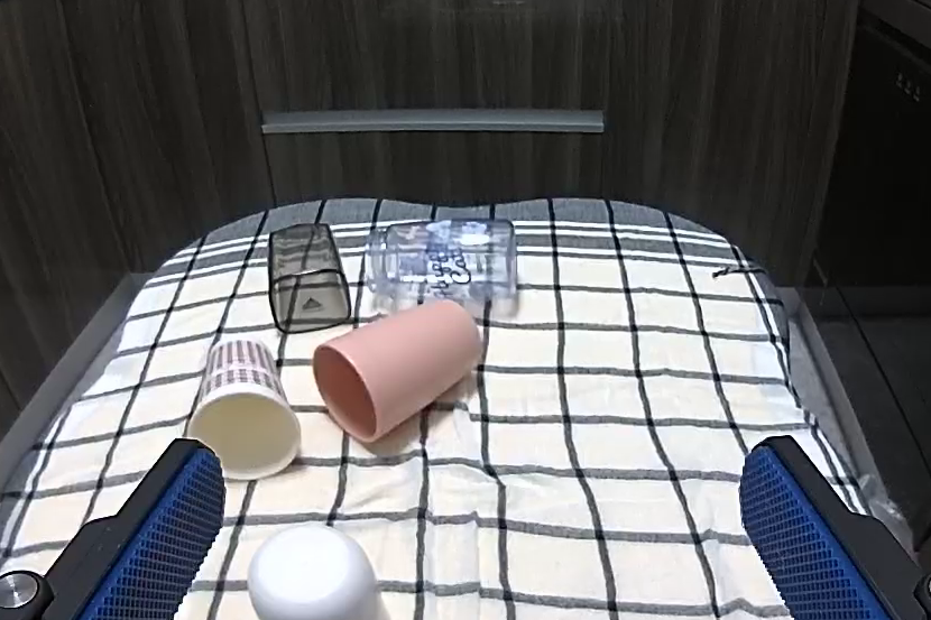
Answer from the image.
With the gripper opened to 0.1 m, will the pink plastic cup near column 380, row 372 fit between the fingers?
1. No
2. Yes
2
how long the pink plastic cup near column 380, row 372 in real life
1. 0.22 m
2. 0.40 m
3. 0.12 m
4. 0.71 m
3
Please compute the straight-line distance between the small white cup near column 312, row 584 and the pink plastic cup near column 380, row 372.
1. 0.08 m
2. 0.02 m
3. 0.04 m
4. 0.16 m
4
